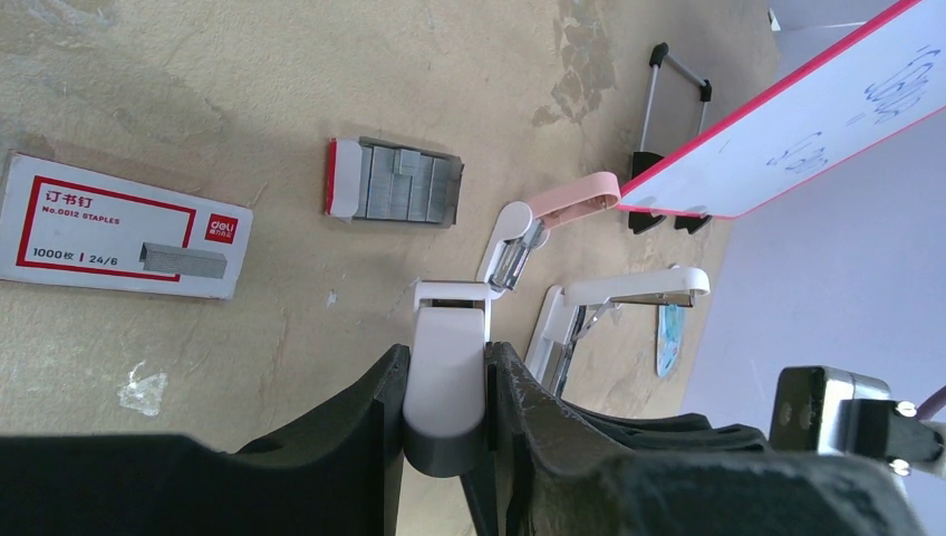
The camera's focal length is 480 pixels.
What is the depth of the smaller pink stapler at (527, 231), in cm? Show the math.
Actual size ≈ 10.0 cm
Edge pixels: (477, 273), (600, 172)
Size in the image = sqrt((600 - 477)^2 + (273 - 172)^2) = 159 px
Depth = focal length * actual size / size in the image = 480 * 10.0 / 159 = 30.2 cm
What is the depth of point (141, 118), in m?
0.164
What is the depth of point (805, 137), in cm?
41.6
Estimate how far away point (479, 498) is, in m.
0.168
